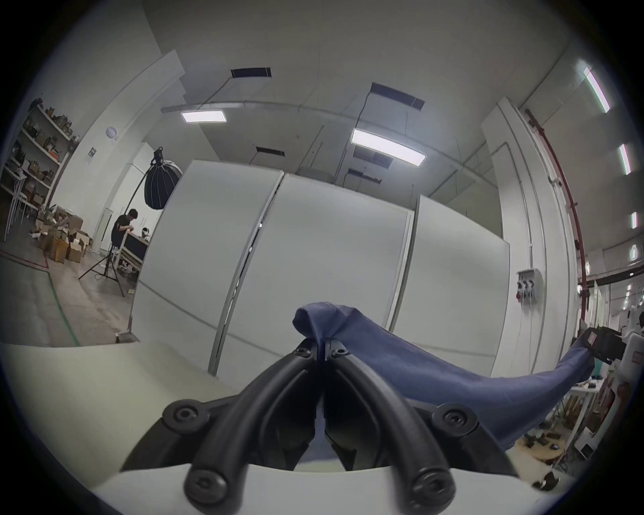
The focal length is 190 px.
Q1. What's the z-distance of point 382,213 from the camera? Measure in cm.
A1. Its depth is about 130.3 centimeters.

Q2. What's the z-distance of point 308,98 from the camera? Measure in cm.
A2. Its depth is about 374.2 centimeters.

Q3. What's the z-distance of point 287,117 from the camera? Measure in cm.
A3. Its depth is about 463.5 centimeters.

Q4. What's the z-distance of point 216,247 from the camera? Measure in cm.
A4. Its depth is about 120.1 centimeters.

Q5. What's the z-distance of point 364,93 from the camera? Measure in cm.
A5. Its depth is about 323.9 centimeters.

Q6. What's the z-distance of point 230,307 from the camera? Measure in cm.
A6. Its depth is about 112.6 centimeters.

